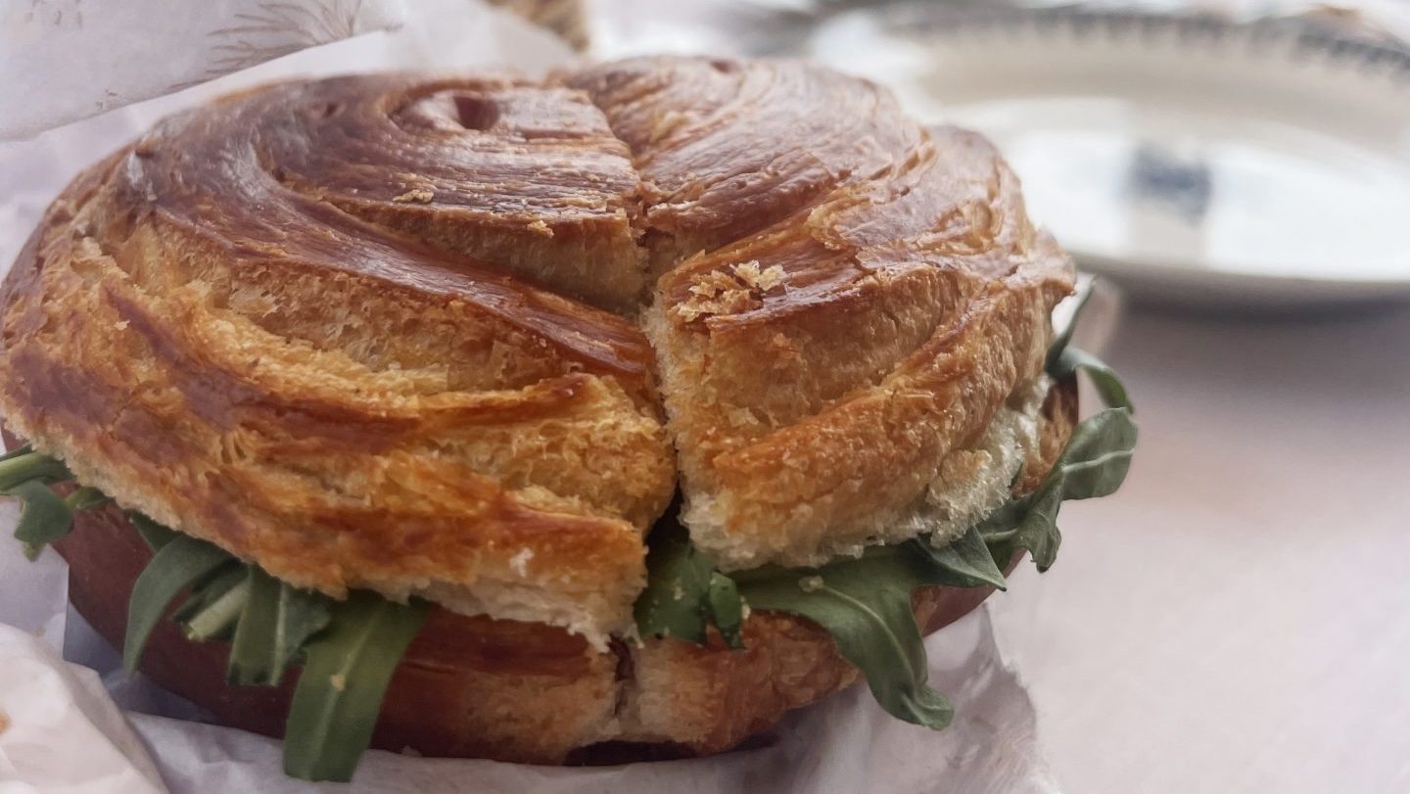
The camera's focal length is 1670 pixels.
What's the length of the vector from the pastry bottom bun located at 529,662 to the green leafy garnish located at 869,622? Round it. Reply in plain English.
0.04m or so.
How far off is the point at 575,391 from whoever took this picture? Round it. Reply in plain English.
0.19m or so.
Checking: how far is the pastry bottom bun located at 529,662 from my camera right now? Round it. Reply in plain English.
Roughly 0.19m from the viewpoint.
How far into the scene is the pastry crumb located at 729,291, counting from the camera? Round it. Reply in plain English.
Its depth is about 0.20m.
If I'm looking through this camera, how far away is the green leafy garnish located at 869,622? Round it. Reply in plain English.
It's about 0.19m away.
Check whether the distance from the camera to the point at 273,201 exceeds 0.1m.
Yes
